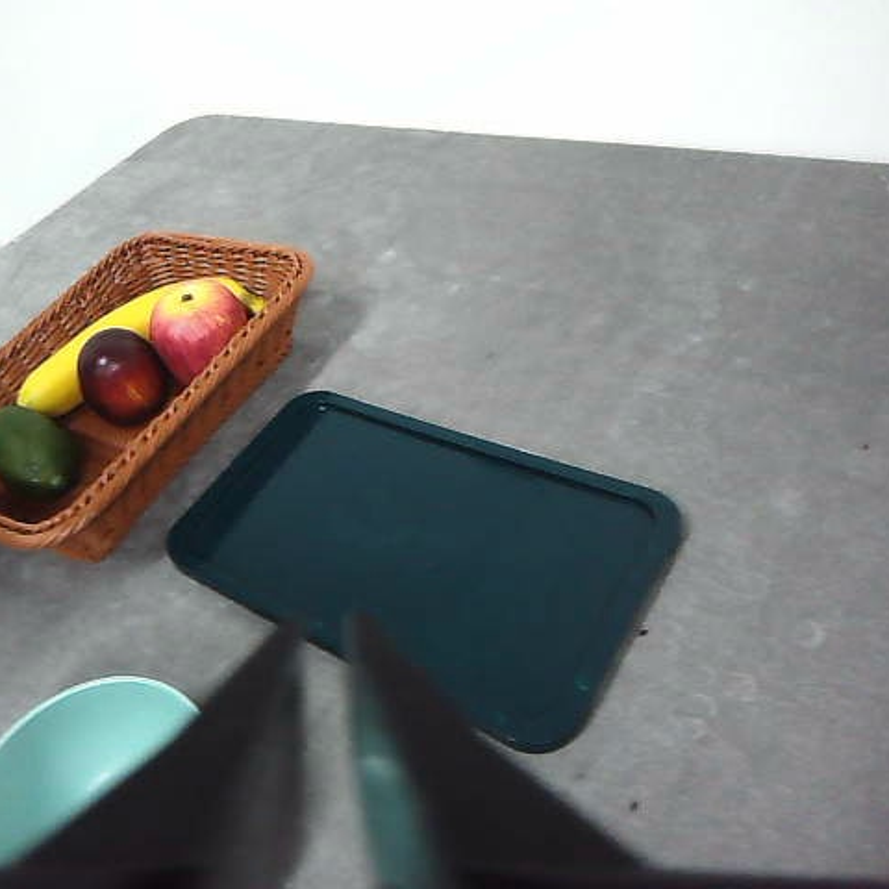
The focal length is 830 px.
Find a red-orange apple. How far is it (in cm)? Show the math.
Location: (195, 328)
Edges: (159, 357), (228, 287)
Apparent size = sqrt((228 - 159)**2 + (357 - 287)**2) = 98 px
Real size ~ 6.9 cm
Depth = focal length * real size / apparent size = 830 * 6.9 / 98 = 58.4 cm
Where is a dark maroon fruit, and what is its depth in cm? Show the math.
Location: (121, 373)
Edges: (85, 404), (155, 352)
Apparent size = sqrt((155 - 85)**2 + (404 - 352)**2) = 87 px
Real size ~ 6.1 cm
Depth = focal length * real size / apparent size = 830 * 6.1 / 87 = 58.2 cm
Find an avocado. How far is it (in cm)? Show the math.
Location: (28, 449)
Edges: (2, 479), (58, 422)
Apparent size = sqrt((58 - 2)**2 + (479 - 422)**2) = 80 px
Real size ~ 5.3 cm
Depth = focal length * real size / apparent size = 830 * 5.3 / 80 = 55.0 cm
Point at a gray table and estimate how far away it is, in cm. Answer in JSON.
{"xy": [678, 276], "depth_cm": 59.9}
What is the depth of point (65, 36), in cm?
105.0
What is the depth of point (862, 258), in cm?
56.6
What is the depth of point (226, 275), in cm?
66.8
